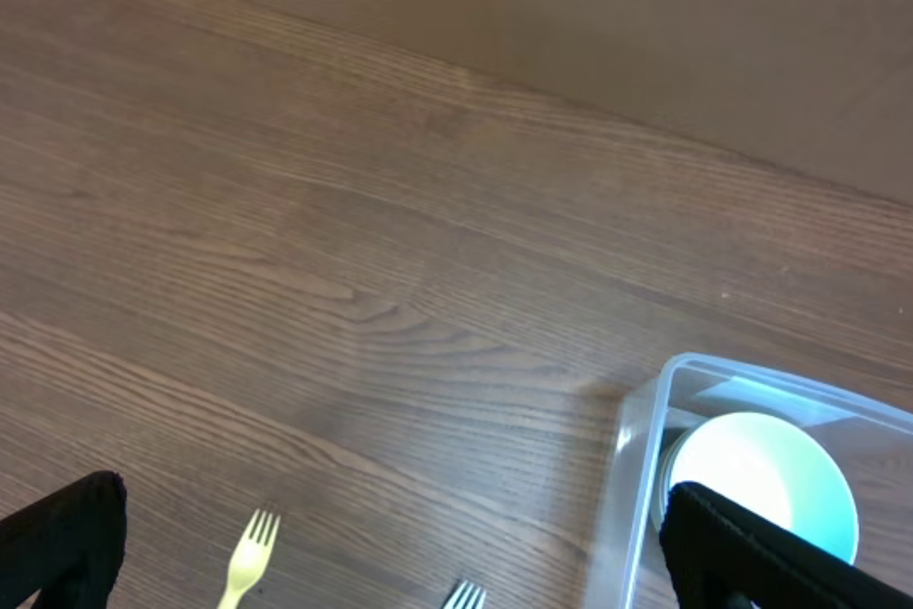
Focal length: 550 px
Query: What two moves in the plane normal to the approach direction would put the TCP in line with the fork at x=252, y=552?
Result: 10.7 centimeters to the left; 26.4 centimeters down
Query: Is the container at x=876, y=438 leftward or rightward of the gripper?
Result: right
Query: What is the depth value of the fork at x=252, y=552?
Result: 39.8 centimeters
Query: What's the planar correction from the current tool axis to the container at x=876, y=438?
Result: 31.7 centimeters to the right; 16.6 centimeters down
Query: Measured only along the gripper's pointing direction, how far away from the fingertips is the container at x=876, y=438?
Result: 21.6 centimeters
